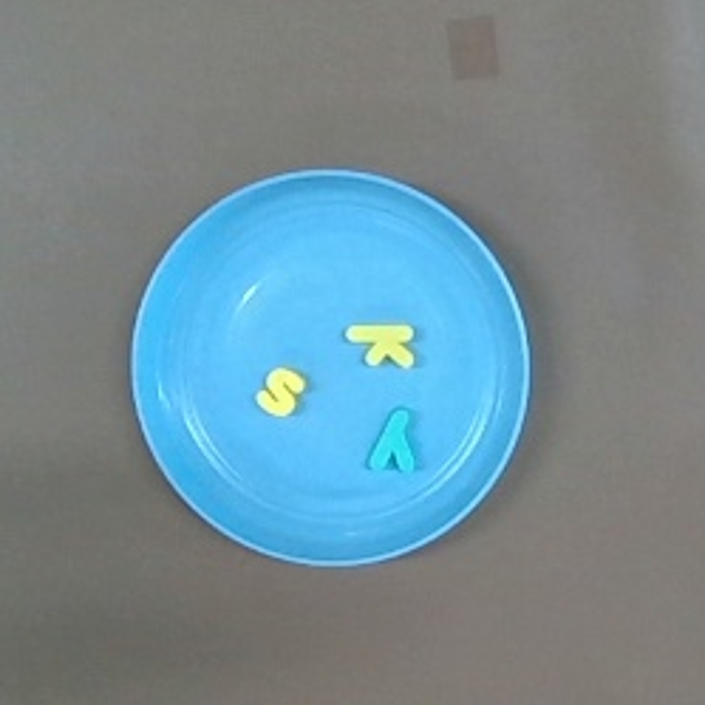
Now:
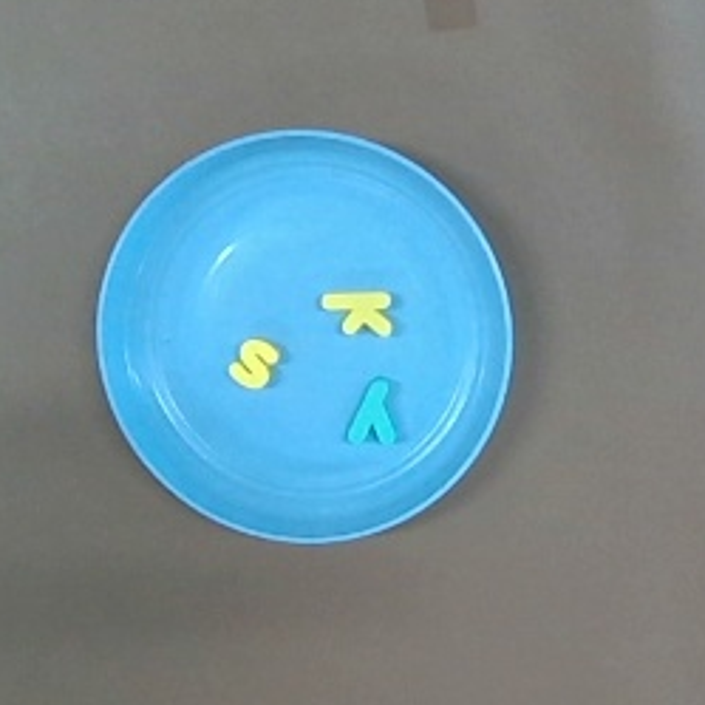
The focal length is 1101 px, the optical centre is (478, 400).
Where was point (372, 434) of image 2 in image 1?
[392, 462]
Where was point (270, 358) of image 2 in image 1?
[296, 387]
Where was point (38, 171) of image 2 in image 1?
[79, 206]
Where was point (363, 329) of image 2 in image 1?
[386, 361]
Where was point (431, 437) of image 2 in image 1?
[450, 465]
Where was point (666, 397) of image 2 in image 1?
[676, 430]
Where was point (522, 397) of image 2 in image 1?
[537, 428]
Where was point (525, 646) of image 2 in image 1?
[536, 671]
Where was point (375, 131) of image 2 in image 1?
[400, 173]
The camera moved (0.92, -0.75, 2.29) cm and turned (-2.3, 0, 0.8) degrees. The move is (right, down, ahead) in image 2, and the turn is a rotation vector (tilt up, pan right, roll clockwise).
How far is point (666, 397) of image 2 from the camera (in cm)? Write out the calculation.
Match in image 1: (676, 430)
Lens distortion: small
With the camera's turn undone = (676, 430) rotated by (2.3, 0, -0.8) degrees = (676, 383)
Shift in y = 383 - 397 = -14 px
Pixels from centre = 383 - 400 = -17 px
Depth = (focal length * move down - pixels from centre * move ahead) / shift = (1101 * (-0.75) - (-17) * 2.29) / (-14) = (-825.75 - (-38.93)) / (-14) = -786.82 / (-14) = 56.2 cm
